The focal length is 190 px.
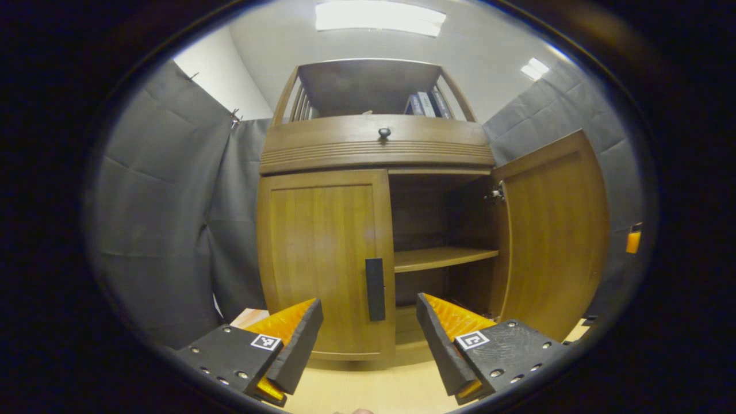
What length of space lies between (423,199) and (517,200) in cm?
39.8

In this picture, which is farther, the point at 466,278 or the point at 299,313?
the point at 466,278

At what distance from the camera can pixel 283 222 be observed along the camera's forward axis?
1.095 feet

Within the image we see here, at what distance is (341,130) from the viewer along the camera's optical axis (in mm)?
375

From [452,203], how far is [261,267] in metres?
0.622

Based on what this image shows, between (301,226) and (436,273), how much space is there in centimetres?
59.7

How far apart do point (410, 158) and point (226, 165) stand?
97.6 cm

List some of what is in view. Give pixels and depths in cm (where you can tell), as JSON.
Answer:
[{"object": "small round knob", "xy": [383, 133], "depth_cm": 36.0}, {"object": "cabinet", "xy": [376, 156], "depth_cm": 36.1}, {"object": "desk", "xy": [368, 385]}]

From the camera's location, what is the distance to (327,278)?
322mm

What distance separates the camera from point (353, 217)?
0.342 metres

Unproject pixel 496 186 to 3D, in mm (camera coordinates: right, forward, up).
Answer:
(308, 357, 62)

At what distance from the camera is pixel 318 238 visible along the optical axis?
0.332m

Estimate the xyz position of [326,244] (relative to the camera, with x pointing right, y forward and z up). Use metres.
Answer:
(-0.076, 0.332, -0.073)

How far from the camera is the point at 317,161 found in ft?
1.171

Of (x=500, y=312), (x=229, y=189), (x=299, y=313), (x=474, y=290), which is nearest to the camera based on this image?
(x=299, y=313)

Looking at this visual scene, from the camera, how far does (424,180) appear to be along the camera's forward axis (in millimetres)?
442

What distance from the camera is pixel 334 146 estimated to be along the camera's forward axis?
36.6cm

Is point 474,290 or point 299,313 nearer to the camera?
point 299,313
